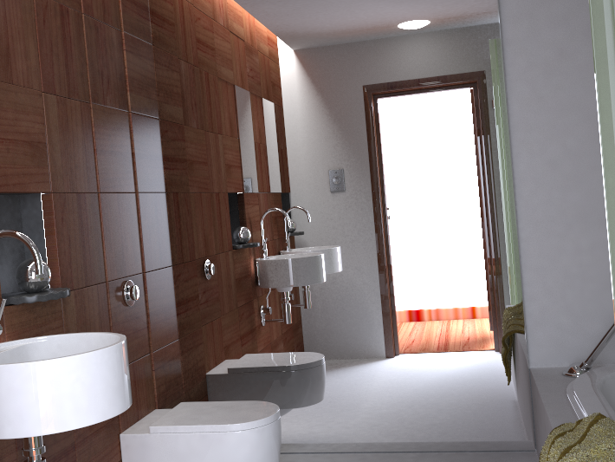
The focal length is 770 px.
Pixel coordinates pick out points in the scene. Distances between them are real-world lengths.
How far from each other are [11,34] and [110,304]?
0.99 m

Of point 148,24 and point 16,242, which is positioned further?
point 148,24

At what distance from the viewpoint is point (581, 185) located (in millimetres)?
2984

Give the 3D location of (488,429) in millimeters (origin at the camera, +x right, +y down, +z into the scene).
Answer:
(713, 784, 3077)

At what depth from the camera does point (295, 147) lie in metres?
3.17

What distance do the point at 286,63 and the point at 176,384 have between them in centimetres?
142

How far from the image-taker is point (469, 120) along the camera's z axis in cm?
303

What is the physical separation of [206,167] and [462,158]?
1062 mm

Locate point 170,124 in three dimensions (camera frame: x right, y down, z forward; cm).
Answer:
(-59, -46, 328)

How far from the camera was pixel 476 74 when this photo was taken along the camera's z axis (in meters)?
3.02

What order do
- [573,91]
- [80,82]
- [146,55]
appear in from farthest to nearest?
[146,55]
[573,91]
[80,82]

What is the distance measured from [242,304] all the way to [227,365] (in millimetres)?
271

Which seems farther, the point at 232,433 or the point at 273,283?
the point at 273,283

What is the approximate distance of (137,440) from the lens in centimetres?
270

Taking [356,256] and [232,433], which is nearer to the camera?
[232,433]

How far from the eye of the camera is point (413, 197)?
10.1 ft

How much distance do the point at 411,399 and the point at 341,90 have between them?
4.20ft

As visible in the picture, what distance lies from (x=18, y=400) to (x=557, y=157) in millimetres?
2173

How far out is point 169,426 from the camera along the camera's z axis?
268 cm

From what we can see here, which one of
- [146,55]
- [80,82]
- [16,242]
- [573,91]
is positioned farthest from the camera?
[146,55]

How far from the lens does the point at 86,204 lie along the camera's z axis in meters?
2.60

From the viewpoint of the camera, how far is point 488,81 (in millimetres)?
3010

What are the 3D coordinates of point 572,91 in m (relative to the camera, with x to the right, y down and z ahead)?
(1.01, -0.53, 2.97)
